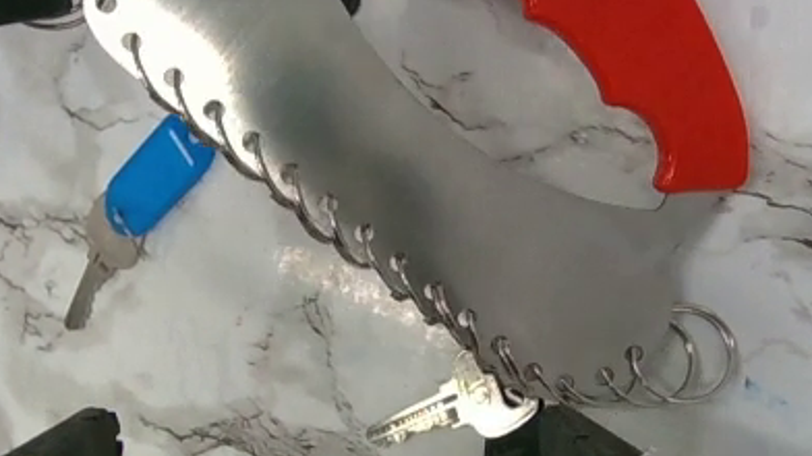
- As seen in the frame, should the silver key near column 114, row 251 be carried up or down to reach the blue-headed key near column 170, row 162? Return JSON.
- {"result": "up"}
- Should a helper move the blue-headed key near column 170, row 162 left or right, as seen here, to put it in line with the gripper? Return JSON.
- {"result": "right"}
- In the image, does the gripper appear to the left of the silver key near column 114, row 251? Return JSON.
- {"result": false}
